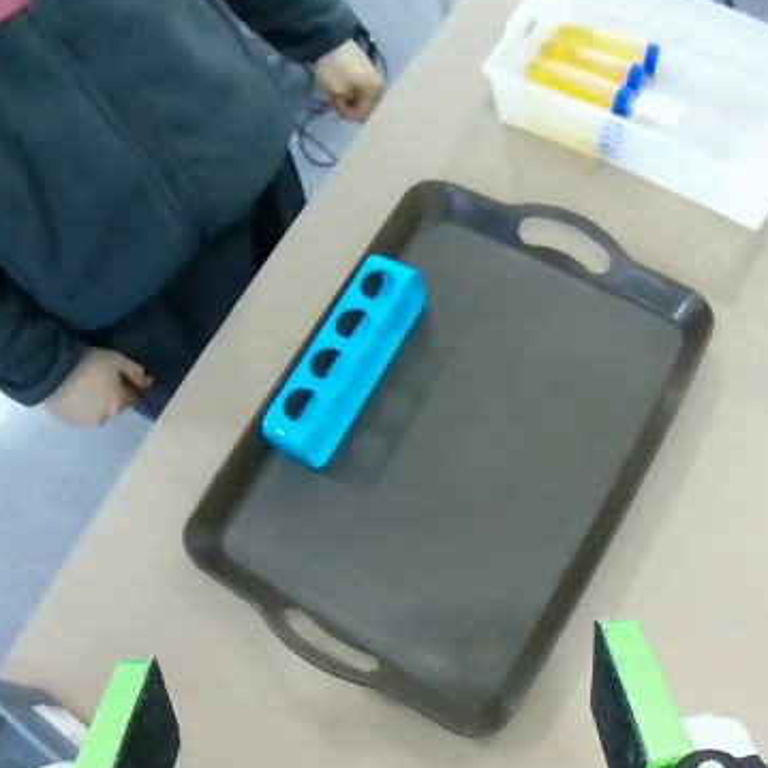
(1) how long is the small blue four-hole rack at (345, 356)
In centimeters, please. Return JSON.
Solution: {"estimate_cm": 17.7}
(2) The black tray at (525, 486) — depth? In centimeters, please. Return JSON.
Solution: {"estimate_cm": 57.7}
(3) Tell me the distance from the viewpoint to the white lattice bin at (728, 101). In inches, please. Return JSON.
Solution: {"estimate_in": 25.5}
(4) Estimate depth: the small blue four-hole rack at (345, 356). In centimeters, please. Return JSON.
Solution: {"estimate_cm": 58.4}
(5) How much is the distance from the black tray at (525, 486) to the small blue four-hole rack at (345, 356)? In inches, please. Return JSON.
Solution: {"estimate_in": 6.7}
